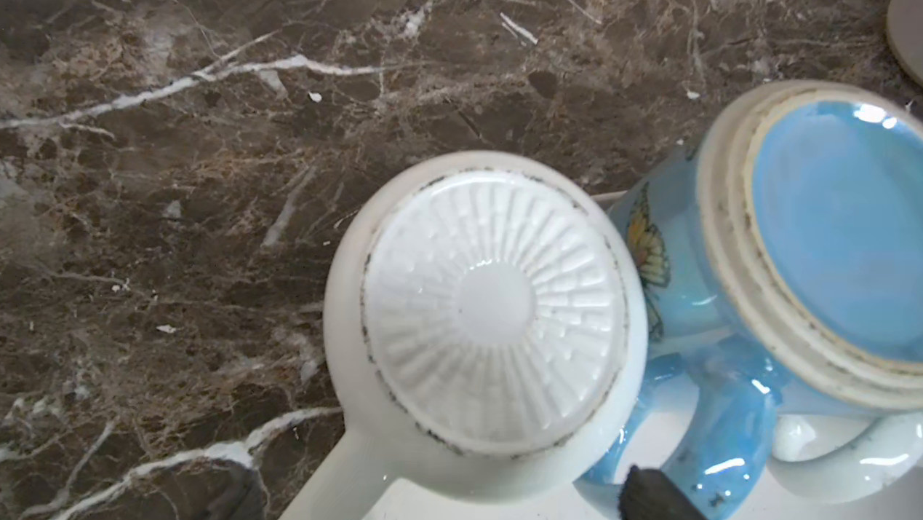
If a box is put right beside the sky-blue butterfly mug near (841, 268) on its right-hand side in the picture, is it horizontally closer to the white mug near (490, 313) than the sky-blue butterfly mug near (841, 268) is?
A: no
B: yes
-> A
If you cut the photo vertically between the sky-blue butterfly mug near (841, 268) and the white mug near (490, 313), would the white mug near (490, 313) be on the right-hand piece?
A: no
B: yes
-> A
